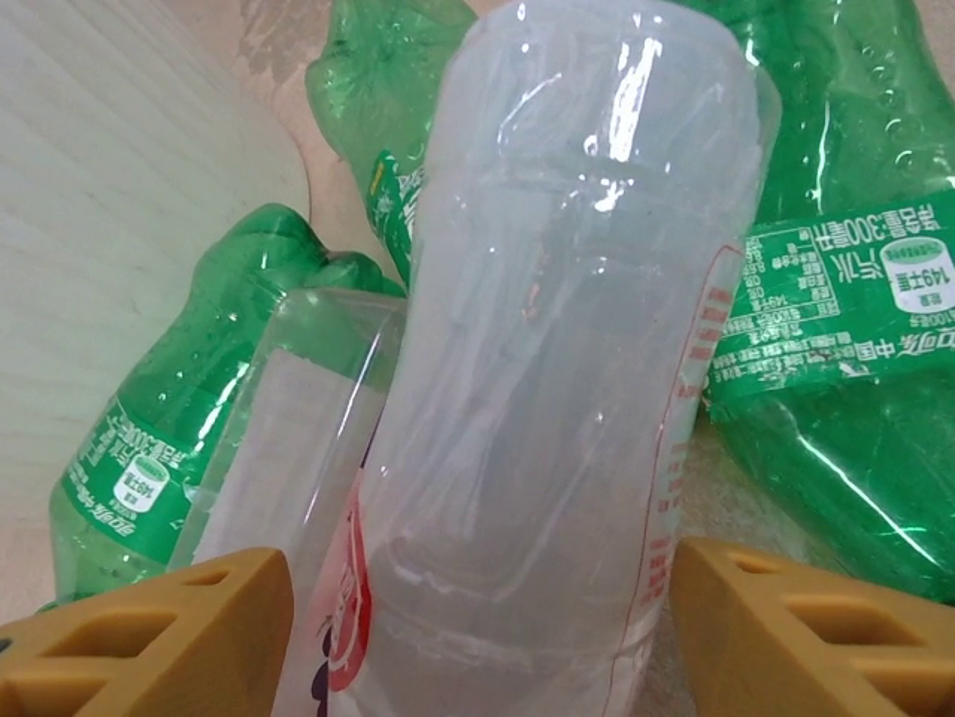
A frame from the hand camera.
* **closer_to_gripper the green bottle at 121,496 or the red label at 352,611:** the red label
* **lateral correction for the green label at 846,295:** right
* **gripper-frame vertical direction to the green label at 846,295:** up
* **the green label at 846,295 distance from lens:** 0.10 m
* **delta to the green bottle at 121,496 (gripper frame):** left 0.09 m, down 0.03 m, forward 0.05 m
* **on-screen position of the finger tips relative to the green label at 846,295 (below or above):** below
